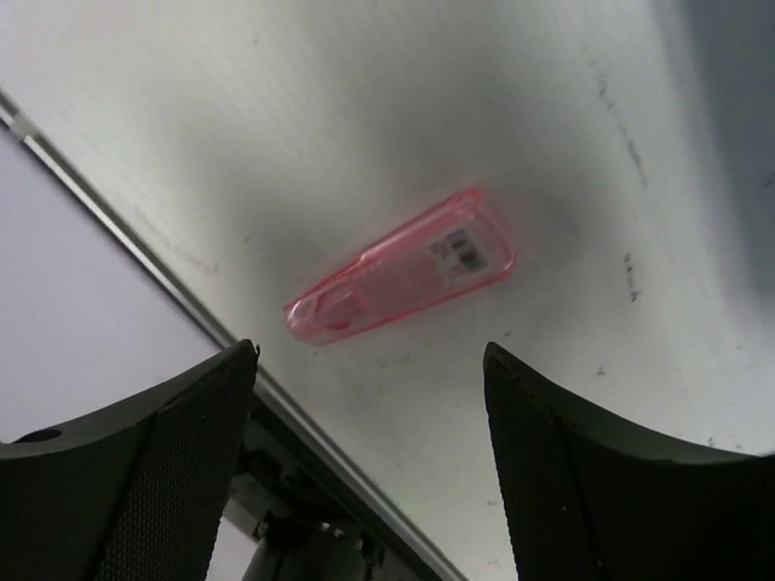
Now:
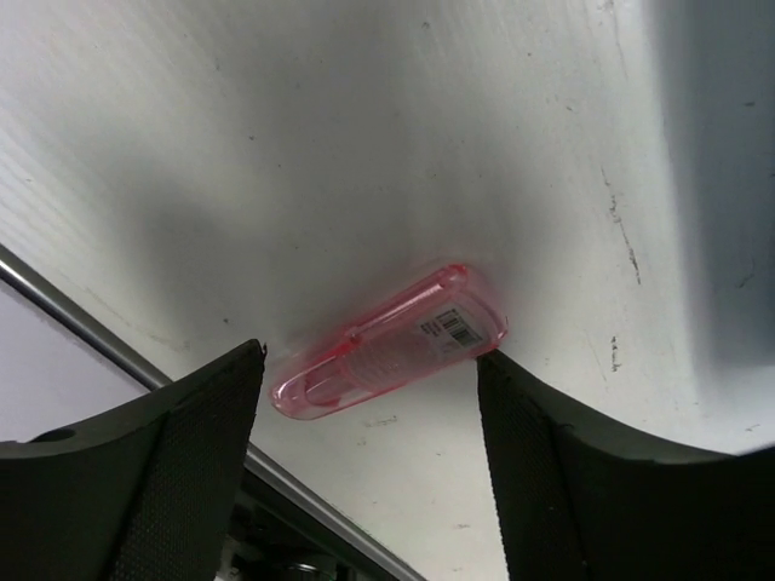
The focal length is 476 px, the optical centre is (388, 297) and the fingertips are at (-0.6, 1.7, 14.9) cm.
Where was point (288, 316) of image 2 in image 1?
[309, 236]
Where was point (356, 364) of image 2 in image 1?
[366, 286]
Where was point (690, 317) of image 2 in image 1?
[711, 225]
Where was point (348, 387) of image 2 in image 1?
[358, 311]
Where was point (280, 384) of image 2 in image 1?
[293, 304]
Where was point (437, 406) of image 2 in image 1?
[452, 345]
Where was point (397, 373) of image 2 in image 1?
[406, 298]
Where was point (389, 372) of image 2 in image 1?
[398, 296]
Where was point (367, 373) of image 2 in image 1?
[377, 296]
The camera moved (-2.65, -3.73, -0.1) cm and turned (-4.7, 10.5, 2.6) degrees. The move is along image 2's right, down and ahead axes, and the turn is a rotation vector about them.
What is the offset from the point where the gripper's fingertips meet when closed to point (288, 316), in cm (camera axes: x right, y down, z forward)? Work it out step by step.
Match in image 1: (309, 236)
Lens distortion: small
With the camera's turn undone = (309, 236) rotated by (4.7, -10.5, -2.6) degrees = (210, 198)
Disparity in y = 198 − 316 = -118 px
Pixels from centre = 198 − 297 = -99 px
Depth = (focal length × move down − pixels from centre × move ahead) / disparity = (476 × (-3.73) − (-99) × (-0.1)) / (-118) = (-1775.48 − 9.9) / (-118) = -1785.38 / (-118) = 15.1 cm
Right of the camera = (x − centre x) × depth / focal length = (288 − 388) × 15.1 / 476 = -3.2 cm
Down from the camera = (y − centre y) × depth / focal length = (316 − 297) × 15.1 / 476 = 0.6 cm
From the fingertips = (right, down, depth) − fingertips = (-3.2, 0.6, 15.1) − (-0.6, 1.7, 14.9) = (-2.6, -1.1, 0.2) cm
Between the fingers? maybe
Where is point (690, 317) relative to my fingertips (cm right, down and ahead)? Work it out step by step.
Match in image 1: (711, 225)
Lens distortion: small
With the camera's turn undone = (711, 225) rotated by (4.7, -10.5, -2.6) degrees = (596, 182)
Disparity in y = 182 − 317 = -135 px
Pixels from centre = 182 − 297 = -115 px
Depth = (focal length × move down − pixels from centre × move ahead) / disparity = (476 × (-3.73) − (-115) × (-0.1)) / (-135) = (-1775.48 − 11.5) / (-135) = -1786.98 / (-135) = 13.2 cm
Right of the camera ≈ 8.5 cm
Down from the camera ≈ 0.6 cm
From the fingertips = (right, down, depth) − fingertips = (8.5, 0.6, 13.2) − (-0.6, 1.7, 14.9) = (9.1, -1.1, -1.7) cm
Between the fingers? no
